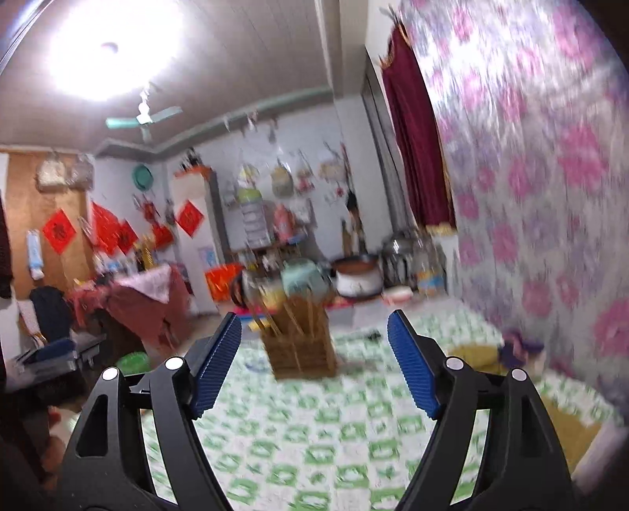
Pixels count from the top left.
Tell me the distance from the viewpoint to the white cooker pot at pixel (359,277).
107.9 cm

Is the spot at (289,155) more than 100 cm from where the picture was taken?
Yes

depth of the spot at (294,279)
114.2 cm

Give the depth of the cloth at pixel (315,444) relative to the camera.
28.6 cm

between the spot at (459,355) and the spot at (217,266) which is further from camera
The spot at (217,266)

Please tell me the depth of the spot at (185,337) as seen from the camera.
213.4 cm

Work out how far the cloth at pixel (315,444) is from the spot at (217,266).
258.1 cm

